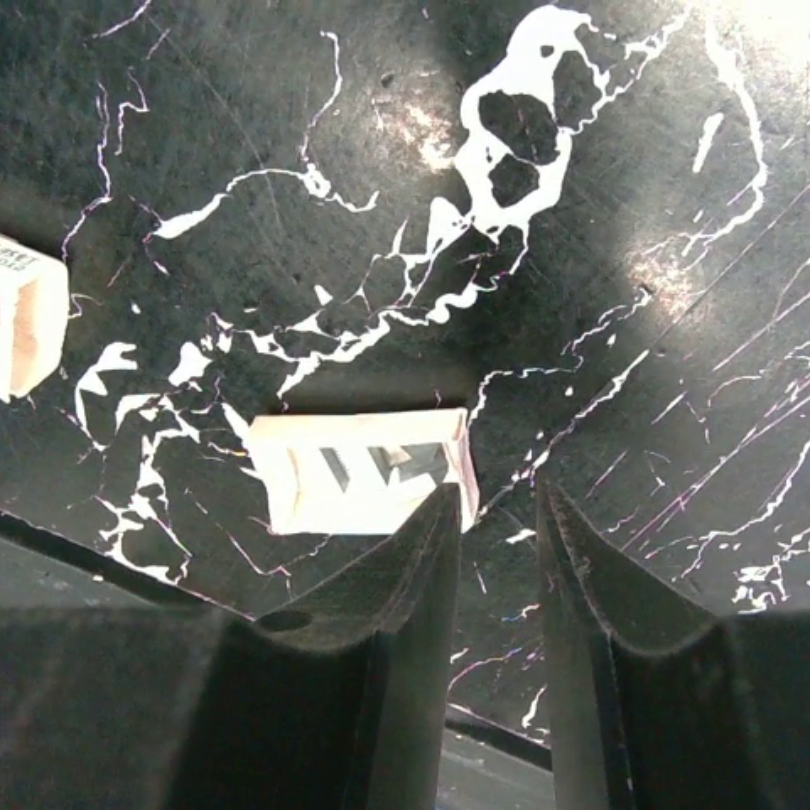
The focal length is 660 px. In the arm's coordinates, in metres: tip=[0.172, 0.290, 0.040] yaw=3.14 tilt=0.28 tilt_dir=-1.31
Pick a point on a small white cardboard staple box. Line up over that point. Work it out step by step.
Small white cardboard staple box: pixel (14, 286)
Spot straight below the gripper: (505, 433)
Error right in the image ~ -0.099 m
Error up in the image ~ 0.046 m
Image right, in the arm's axes = (cos(yaw), sin(yaw)) = (cos(3.14), sin(3.14)) = (-1.000, 0.002)
Image up, in the arm's axes = (-sin(yaw), cos(yaw)) = (-0.002, -1.000)
Move = error right * image right + error up * image up = -0.099 * (-1.000, 0.002) + 0.046 * (-0.002, -1.000) = (0.099, -0.046) m
Target = tip + move = (0.172, 0.290) + (0.099, -0.046) = (0.271, 0.244) m
Length of the move = sqrt(0.099**2 + (-0.046)**2) = 0.109 m
Lined up before the move (within 0.02 m)? 0.109 >= 0.02, so no
